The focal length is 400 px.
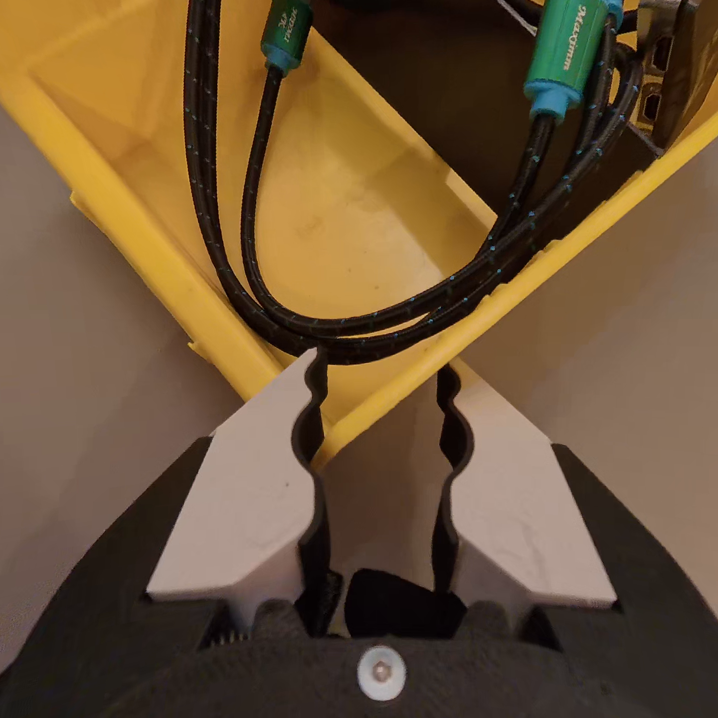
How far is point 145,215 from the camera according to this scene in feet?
0.539

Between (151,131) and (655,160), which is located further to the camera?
(151,131)

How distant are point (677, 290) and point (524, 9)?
0.480 ft

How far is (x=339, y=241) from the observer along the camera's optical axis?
0.213 meters

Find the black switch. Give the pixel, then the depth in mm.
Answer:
(696, 50), 127 mm

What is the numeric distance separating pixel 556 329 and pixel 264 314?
14.0 cm

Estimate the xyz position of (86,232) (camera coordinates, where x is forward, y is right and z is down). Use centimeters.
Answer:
(21.7, -13.5, -6.1)

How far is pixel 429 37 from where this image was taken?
0.577 ft

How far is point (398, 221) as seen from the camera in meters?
0.215

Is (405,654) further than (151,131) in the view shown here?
No

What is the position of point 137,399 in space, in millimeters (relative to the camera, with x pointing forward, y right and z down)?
(192, -102, 20)

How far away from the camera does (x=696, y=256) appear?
21.0 cm

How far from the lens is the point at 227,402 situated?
19.1cm

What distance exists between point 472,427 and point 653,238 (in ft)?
0.635

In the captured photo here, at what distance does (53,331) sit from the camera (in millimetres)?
201

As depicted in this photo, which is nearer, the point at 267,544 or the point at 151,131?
the point at 267,544

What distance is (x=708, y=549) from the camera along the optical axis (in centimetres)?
16.7

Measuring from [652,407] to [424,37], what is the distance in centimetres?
19.3
